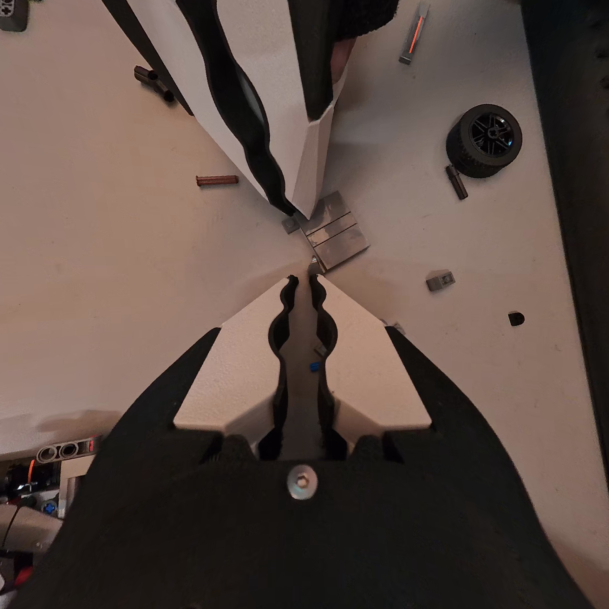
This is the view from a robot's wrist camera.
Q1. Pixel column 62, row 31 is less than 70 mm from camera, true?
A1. Nope

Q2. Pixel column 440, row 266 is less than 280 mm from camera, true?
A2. Yep

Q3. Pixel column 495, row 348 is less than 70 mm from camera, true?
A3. Nope

